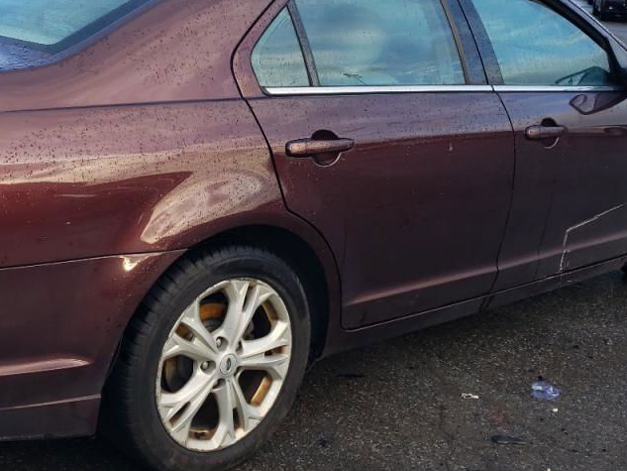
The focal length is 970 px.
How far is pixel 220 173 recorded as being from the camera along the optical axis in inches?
109

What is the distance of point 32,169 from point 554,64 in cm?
243

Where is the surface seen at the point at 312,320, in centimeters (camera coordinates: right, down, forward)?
(-1, 29, 330)

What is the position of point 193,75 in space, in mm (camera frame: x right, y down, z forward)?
(-350, -466, 2801)

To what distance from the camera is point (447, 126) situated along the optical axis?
3.44 meters

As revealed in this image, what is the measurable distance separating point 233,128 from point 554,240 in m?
1.76

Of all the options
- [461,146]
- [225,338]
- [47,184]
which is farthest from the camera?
[461,146]

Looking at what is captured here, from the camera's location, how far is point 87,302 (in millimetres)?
2539

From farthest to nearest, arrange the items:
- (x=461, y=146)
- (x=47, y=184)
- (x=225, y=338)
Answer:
(x=461, y=146)
(x=225, y=338)
(x=47, y=184)

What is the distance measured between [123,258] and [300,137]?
720 millimetres

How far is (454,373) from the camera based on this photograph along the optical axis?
13.0 feet

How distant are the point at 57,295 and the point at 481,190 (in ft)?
5.64

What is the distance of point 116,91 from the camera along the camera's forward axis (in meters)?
2.62

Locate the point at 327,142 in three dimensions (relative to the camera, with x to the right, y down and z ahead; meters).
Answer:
(0.04, -0.29, 3.04)

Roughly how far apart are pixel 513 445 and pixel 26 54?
207 centimetres

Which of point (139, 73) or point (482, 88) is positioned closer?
point (139, 73)

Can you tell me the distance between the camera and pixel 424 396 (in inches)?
147

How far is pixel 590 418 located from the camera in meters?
3.66

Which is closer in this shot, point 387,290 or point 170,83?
point 170,83

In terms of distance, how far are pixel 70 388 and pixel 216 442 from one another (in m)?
0.57

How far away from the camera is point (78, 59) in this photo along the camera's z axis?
8.59 feet

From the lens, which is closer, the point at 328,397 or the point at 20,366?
the point at 20,366

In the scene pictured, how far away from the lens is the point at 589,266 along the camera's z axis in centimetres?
436
